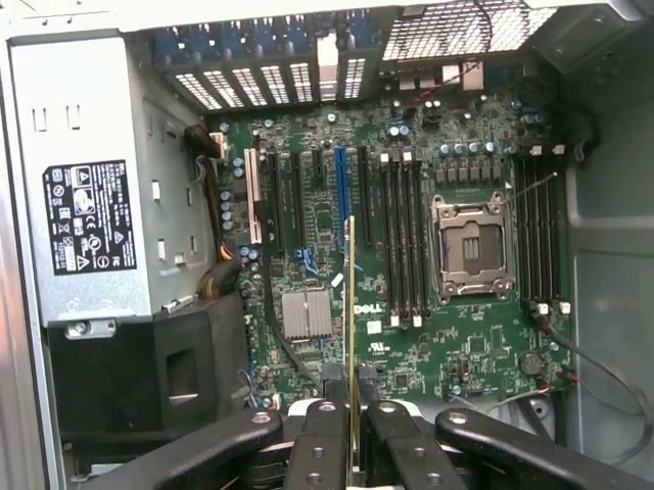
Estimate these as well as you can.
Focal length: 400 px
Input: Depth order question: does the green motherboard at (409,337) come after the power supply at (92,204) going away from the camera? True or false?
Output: True
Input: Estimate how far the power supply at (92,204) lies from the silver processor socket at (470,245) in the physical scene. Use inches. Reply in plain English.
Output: They're about 12.0 inches apart.
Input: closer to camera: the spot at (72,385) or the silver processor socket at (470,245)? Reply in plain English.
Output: The spot at (72,385) is closest.
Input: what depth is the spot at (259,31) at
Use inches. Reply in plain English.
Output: Maybe 9.9 inches.
